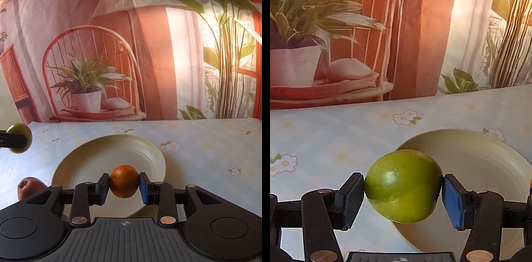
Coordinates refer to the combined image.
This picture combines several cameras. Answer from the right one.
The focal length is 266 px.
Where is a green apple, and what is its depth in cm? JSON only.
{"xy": [403, 190], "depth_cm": 13.1}
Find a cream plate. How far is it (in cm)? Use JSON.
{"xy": [481, 160], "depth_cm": 34.0}
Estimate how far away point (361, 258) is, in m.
0.060
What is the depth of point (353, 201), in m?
0.115
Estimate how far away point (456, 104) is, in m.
0.459
